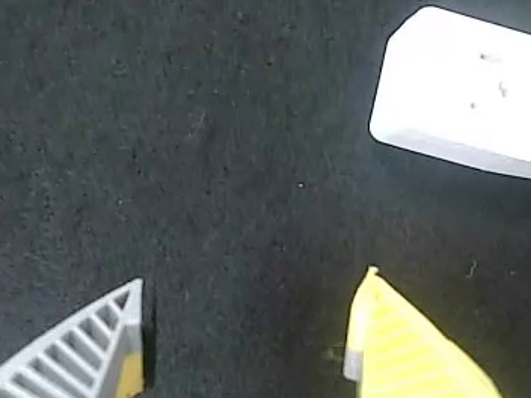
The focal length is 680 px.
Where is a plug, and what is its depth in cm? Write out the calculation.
Position in the image: (477, 94)
Edges: (484, 169), (521, 34)
Size in pixels = √((521 − 484)² + (169 − 34)²) = 140 px
True size ≈ 3.2 cm
Distance from the camera = focal length × true size / size in pixels = 680 × 3.2 / 140 = 15.5 cm
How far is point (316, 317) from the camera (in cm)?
17.0
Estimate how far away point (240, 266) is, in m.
0.17
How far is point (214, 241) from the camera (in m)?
0.17
